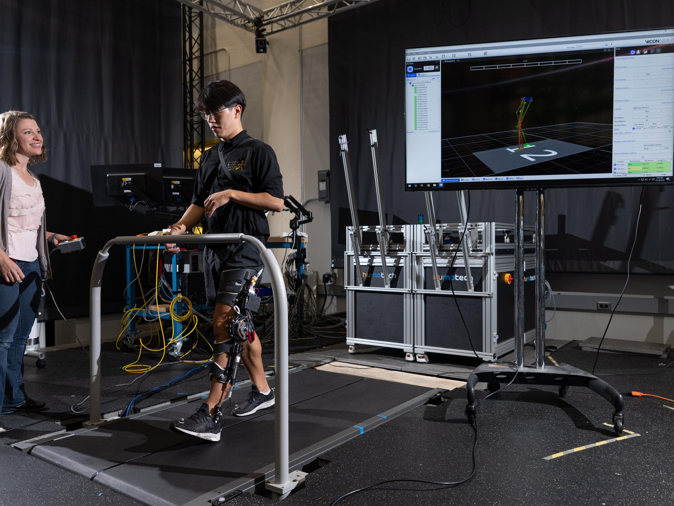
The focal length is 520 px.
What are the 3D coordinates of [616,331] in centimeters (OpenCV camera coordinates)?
(225, 63, 426)

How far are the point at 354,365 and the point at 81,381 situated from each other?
1.80 meters

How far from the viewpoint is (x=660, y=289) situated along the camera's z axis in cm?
410

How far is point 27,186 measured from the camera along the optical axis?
251 centimetres

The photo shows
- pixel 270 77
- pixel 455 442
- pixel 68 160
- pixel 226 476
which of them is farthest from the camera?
pixel 270 77

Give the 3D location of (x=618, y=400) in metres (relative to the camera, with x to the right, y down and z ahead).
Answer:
(1.19, 0.62, 2.24)

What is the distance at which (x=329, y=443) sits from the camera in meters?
2.09

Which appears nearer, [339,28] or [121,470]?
[121,470]

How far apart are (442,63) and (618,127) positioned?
0.87 meters

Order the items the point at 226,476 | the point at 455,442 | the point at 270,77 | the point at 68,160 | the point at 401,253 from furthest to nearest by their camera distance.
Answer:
the point at 270,77
the point at 68,160
the point at 401,253
the point at 455,442
the point at 226,476

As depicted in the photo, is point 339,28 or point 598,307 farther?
point 339,28

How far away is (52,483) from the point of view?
1762mm

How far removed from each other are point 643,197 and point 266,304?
3549 millimetres

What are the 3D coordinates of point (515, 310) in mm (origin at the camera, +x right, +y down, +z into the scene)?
(869, 282, 2568)

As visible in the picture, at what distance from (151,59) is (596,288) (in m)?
4.81

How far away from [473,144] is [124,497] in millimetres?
2118

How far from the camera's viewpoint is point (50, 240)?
276cm

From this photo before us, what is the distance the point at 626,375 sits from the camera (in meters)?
3.29

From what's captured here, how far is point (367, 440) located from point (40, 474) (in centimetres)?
124

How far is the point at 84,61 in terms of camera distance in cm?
479

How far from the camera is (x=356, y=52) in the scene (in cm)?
522

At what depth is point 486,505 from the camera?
160 cm
